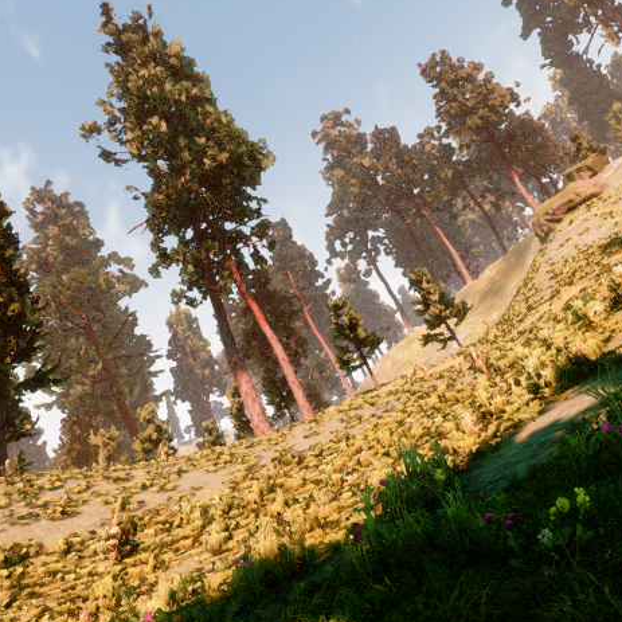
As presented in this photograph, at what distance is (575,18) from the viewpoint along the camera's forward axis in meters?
72.1

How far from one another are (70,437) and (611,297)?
2499 inches

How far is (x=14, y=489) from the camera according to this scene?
42.6ft

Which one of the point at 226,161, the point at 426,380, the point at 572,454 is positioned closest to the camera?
the point at 572,454

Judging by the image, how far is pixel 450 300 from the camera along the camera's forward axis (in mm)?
36264

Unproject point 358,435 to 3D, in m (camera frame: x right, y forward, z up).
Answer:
(1.26, 11.99, -3.39)

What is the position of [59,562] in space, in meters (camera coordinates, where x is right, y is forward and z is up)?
(-5.39, 9.24, -5.34)

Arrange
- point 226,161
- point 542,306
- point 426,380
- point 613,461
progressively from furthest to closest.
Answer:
point 226,161, point 542,306, point 426,380, point 613,461

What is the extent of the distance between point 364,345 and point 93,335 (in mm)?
50908

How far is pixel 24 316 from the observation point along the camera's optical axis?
20.1 meters

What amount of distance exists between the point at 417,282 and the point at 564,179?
22452 mm

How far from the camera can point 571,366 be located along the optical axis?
6.26 meters

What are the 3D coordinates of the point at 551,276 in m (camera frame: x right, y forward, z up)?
(13.89, 25.39, 2.09)

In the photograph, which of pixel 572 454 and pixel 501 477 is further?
pixel 501 477

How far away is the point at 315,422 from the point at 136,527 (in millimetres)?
8779

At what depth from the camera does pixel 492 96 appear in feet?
192

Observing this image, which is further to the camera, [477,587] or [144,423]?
[144,423]

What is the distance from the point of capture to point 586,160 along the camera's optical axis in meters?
43.5

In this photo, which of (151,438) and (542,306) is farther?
(151,438)

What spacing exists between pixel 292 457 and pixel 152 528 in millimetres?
4369

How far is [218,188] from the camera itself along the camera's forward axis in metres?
36.5

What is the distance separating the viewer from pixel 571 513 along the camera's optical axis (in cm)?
228

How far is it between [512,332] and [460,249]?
61667mm
